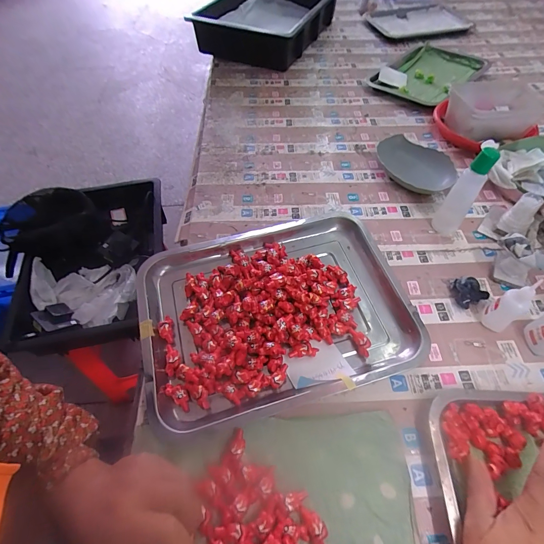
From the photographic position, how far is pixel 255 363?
0.392m

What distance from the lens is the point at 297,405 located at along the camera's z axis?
37.6cm

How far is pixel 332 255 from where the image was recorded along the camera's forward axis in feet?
1.596

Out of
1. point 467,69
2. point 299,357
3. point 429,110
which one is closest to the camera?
point 299,357

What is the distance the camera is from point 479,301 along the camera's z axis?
443 mm

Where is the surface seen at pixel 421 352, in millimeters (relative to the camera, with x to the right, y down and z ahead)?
(184, 99, 388)

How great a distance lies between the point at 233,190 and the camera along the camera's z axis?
0.584m

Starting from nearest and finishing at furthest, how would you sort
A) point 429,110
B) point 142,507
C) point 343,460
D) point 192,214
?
1. point 142,507
2. point 343,460
3. point 192,214
4. point 429,110

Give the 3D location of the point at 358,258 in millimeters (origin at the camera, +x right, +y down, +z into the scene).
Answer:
(132, -21, 482)

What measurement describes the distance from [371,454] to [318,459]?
0.059 meters

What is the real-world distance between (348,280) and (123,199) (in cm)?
69.5

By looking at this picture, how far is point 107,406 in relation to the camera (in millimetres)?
1039

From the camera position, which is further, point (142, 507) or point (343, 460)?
point (343, 460)

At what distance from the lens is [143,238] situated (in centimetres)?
86.3

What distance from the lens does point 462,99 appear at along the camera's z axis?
0.604m

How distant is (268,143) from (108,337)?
1.718ft

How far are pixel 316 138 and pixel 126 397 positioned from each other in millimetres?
960

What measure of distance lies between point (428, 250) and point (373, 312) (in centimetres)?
14.8

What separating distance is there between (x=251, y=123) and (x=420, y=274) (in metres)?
0.496

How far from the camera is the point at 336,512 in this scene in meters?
0.321

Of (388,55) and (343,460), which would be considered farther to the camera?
(388,55)

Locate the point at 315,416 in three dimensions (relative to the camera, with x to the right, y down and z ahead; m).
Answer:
(0.051, 0.170, 0.371)

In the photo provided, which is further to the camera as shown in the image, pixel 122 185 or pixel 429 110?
pixel 122 185
